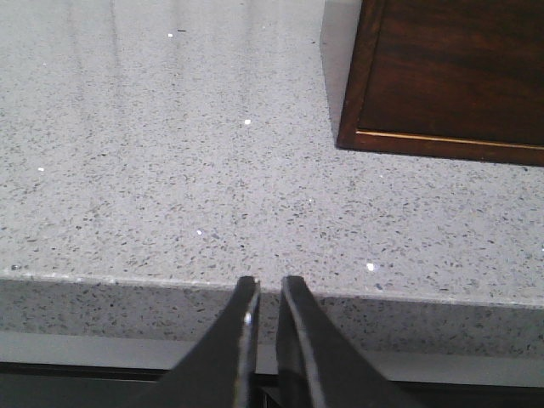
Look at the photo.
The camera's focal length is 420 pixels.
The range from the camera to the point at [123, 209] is 22.5 centimeters.
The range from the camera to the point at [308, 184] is 25.3 centimeters.
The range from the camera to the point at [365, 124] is 28.0 centimeters.
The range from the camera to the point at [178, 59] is 42.4 centimeters.
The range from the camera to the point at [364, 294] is 18.6 centimeters.
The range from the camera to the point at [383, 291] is 18.8 centimeters.
